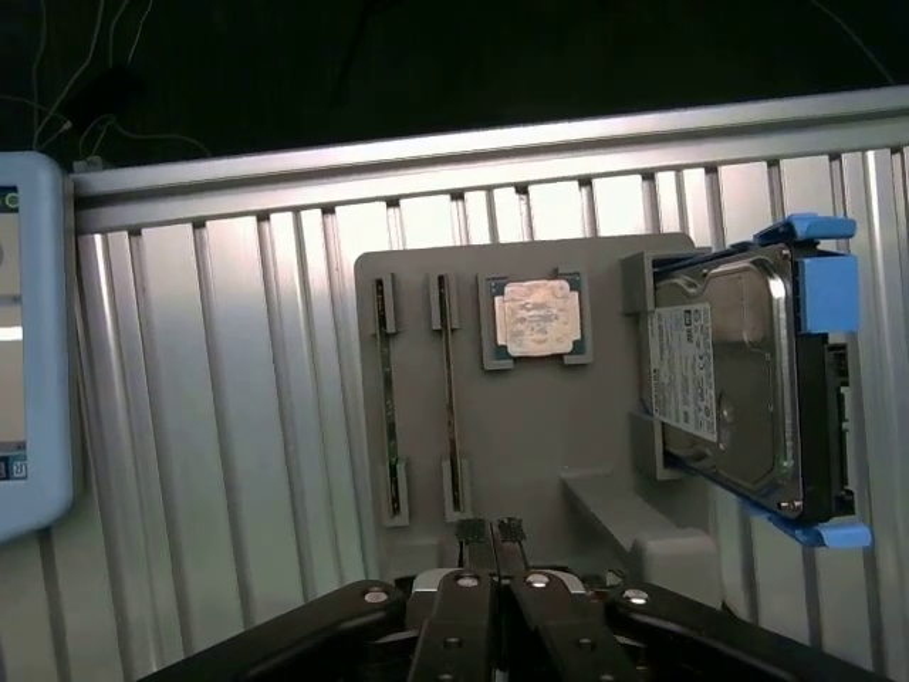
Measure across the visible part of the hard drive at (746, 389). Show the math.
Real span ~ 10.0 cm
Edges: (740, 251), (751, 500)
Span in pixels = sqrt((751 - 740)**2 + (500 - 251)**2) = 249 px
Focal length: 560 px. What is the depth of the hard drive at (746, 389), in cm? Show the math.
Depth = focal length * real span / span in pixels = 560 * 10.0 / 249 = 22.5 cm
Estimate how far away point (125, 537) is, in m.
0.341
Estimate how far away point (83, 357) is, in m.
0.341
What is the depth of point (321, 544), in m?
0.343
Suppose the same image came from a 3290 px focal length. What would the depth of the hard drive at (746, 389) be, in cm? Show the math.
Depth = focal length * real span / span in pixels = 3290 * 10.0 / 249 = 132.1 cm
